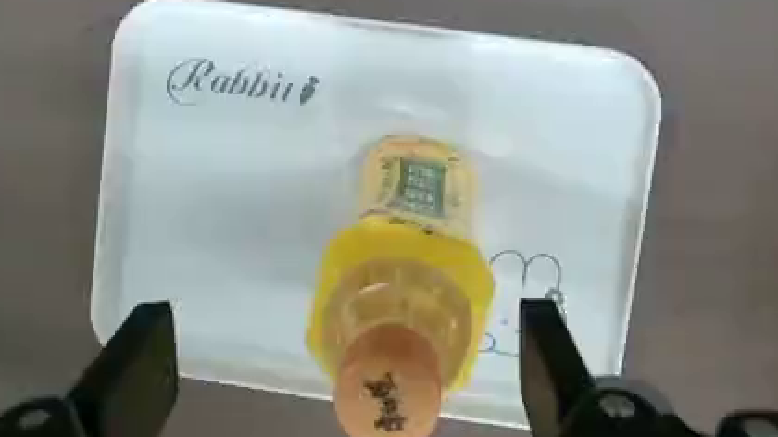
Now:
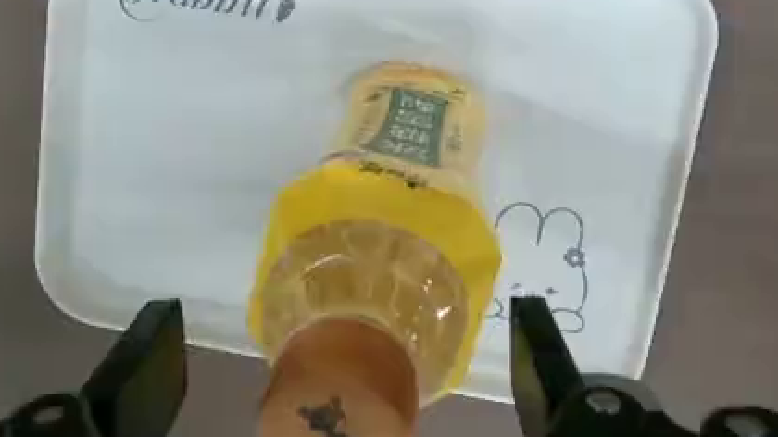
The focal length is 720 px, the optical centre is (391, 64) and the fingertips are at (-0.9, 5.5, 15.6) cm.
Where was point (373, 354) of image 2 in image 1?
[413, 343]
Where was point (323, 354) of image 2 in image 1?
[377, 345]
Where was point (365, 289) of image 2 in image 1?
[398, 309]
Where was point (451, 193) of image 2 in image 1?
[456, 238]
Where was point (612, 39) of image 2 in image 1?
[576, 113]
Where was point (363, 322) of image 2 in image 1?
[402, 325]
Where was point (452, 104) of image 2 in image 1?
[450, 170]
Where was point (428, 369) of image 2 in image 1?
[445, 368]
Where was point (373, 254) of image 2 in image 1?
[402, 284]
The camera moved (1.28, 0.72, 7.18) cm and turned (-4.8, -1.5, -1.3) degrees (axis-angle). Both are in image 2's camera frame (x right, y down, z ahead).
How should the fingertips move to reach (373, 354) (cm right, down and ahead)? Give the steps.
In image 1: (413, 343)
Lens distortion: small
Without the rotation = (413, 343) rotated by (4.8, 1.5, 1.3) degrees = (426, 277)
Shift in y = 277 - 354 = -77 px
Pixels from centre = 277 - 64 = 213 px
Depth = (focal length × move down - pixels from centre × move ahead) / shift = (720 × 0.72 - 213 × 7.18) / (-77) = (518.4 - 1529.34) / (-77) = -1010.94 / (-77) = 13.1 cm
Right of the camera = (x - centre x) × depth / focal length = (373 - 391) × 13.1 / 720 = -0.3 cm
Down from the camera = (y - centre y) × depth / focal length = (354 - 64) × 13.1 / 720 = 5.3 cm
From the fingertips = (right, down, depth) - fingertips = (-0.3, 5.3, 13.1) - (-0.9, 5.5, 15.6) = (0.6, -0.2, -2.5) cm
Between the fingers? yes
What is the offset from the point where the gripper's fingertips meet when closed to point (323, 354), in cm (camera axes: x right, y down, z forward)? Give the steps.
In image 1: (377, 345)
Lens distortion: small
Without the rotation = (377, 345) rotated by (4.8, 1.5, 1.3) degrees = (390, 277)
Shift in y = 277 - 354 = -77 px
Pixels from centre = 277 - 64 = 213 px
Depth = (focal length × move down - pixels from centre × move ahead) / shift = (720 × 0.72 - 213 × 7.18) / (-77) = (518.4 - 1529.34) / (-77) = -1010.94 / (-77) = 13.1 cm
Right of the camera = (x - centre x) × depth / focal length = (323 - 391) × 13.1 / 720 = -1.2 cm
Down from the camera = (y - centre y) × depth / focal length = (354 - 64) × 13.1 / 720 = 5.3 cm
From the fingertips = (right, down, depth) - fingertips = (-1.2, 5.3, 13.1) - (-0.9, 5.5, 15.6) = (-0.3, -0.2, -2.5) cm
Between the fingers? yes
